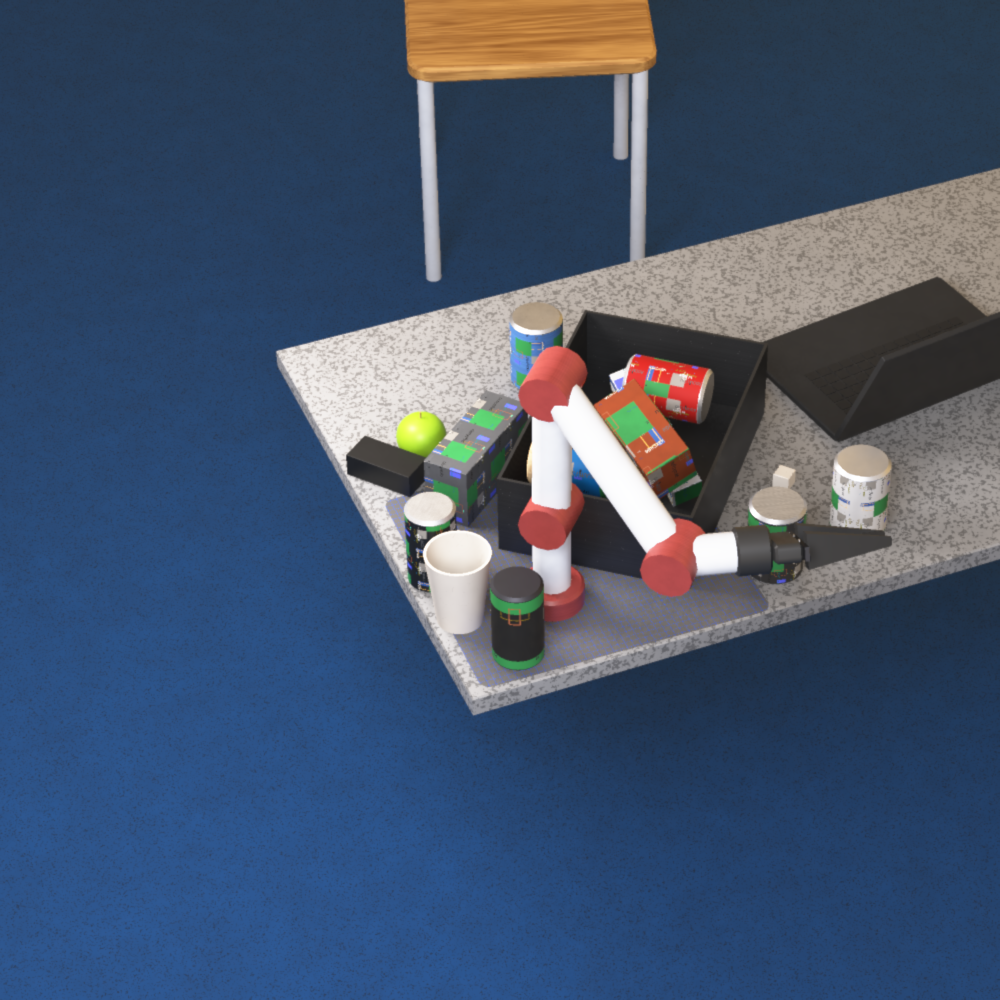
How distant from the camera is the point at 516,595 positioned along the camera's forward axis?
3.351m

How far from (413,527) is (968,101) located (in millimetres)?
2475

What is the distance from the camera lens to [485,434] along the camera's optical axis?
3638 mm

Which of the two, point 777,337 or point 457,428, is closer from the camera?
point 457,428

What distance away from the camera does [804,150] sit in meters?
5.423

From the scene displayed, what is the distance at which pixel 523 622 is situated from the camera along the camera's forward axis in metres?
3.369

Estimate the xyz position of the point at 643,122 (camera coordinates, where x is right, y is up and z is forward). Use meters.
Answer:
(0.256, 0.674, 4.911)

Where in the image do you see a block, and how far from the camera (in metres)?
(784,477), 3.666 metres

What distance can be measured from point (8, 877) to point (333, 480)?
0.989m

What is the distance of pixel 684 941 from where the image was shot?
389.1cm

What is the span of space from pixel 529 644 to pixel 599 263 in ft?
6.110

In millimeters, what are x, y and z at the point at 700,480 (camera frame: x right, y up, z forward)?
(264, 26, 3627)

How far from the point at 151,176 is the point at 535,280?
32.90 inches

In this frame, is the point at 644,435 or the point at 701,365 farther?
the point at 701,365

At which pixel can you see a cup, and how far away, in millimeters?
[458,579], 3403 millimeters

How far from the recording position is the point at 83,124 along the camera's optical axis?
5.548 meters

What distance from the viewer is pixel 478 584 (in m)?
3.424

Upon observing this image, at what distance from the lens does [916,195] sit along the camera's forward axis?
13.793 ft

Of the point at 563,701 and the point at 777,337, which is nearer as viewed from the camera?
the point at 777,337
